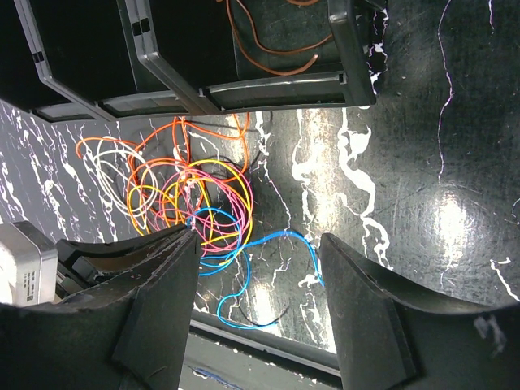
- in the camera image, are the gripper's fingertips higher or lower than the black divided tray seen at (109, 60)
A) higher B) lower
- B)
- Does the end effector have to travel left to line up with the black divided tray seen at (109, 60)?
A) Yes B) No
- A)
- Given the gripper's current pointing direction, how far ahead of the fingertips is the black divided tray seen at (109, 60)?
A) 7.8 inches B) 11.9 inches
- A)
